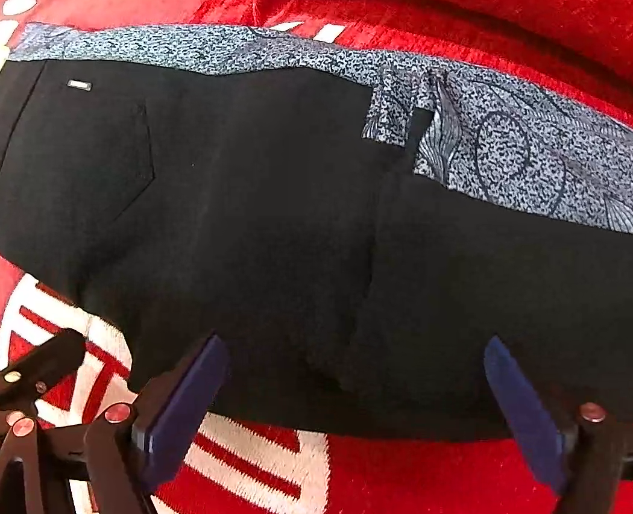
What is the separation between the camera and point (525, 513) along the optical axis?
140 millimetres

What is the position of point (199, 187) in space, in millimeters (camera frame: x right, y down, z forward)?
(-60, -34, 180)

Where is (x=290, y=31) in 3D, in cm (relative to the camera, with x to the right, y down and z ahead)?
(-2.1, -15.1, 21.7)

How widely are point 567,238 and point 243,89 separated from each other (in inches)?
6.77

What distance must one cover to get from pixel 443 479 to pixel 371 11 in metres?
0.279

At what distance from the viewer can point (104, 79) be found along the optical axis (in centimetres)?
19.8

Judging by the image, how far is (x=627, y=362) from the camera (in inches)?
4.31

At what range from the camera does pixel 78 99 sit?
0.200m

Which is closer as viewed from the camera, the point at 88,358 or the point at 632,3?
the point at 632,3

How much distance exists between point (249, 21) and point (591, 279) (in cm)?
26.6

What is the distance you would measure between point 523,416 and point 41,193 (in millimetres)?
274

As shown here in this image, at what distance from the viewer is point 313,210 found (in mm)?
158

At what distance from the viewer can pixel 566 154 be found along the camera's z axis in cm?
13.2

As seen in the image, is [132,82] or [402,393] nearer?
[402,393]

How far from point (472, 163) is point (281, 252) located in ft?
0.288

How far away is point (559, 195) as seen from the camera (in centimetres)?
13.1

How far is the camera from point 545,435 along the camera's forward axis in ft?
0.216

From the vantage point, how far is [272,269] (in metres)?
0.154

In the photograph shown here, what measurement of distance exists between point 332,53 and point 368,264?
108 millimetres

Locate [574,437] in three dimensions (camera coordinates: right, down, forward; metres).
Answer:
(0.054, 0.041, 0.059)

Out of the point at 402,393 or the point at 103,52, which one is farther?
the point at 103,52
